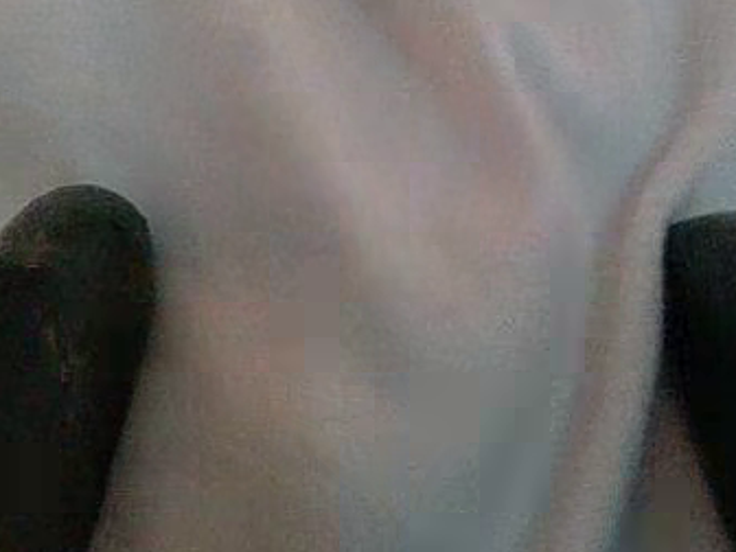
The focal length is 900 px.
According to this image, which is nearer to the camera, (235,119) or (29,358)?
(29,358)

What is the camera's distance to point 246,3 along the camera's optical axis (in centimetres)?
9.6

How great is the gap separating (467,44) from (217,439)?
47 millimetres

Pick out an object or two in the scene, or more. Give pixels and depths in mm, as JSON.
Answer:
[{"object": "white shirt", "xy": [364, 69], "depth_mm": 94}]

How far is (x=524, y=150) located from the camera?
0.09 m

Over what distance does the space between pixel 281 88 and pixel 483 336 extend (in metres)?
0.03

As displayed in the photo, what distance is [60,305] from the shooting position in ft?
0.24

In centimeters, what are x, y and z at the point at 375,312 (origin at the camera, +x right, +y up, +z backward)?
(0.1, -0.3, -8.1)

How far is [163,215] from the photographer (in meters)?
0.10

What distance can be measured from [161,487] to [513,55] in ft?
0.18

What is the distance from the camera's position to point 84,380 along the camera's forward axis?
0.08 meters

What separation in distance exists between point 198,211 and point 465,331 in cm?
3.3

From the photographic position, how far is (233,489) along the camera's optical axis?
0.262 ft

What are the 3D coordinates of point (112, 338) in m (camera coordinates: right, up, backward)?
(-0.023, -0.006, -0.082)

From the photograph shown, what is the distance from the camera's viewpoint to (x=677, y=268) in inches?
3.37

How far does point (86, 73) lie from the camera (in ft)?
0.32
